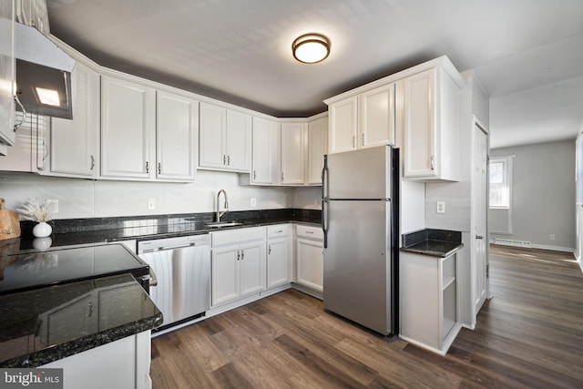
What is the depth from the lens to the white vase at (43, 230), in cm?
193.2
